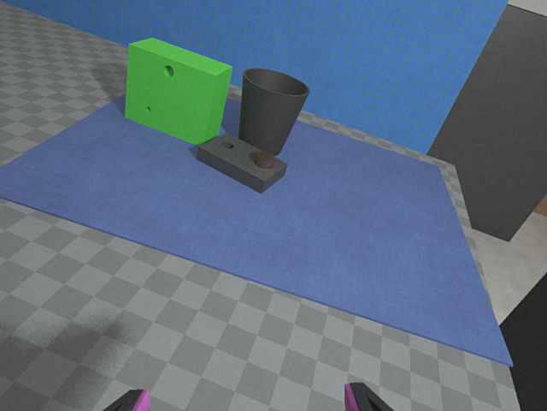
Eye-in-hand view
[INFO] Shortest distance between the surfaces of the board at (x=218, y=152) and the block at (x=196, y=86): 12 mm
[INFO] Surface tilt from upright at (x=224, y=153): 89°
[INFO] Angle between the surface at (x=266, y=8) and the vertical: 0°
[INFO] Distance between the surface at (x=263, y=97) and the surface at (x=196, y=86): 73 mm
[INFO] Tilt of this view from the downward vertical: 57°
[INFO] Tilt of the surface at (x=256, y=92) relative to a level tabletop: 82°
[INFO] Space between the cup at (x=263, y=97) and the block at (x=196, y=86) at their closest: 13 mm
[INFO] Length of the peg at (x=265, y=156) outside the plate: 9 mm
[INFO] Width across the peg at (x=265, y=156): 22 mm
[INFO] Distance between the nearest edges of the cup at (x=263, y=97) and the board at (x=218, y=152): 10 mm
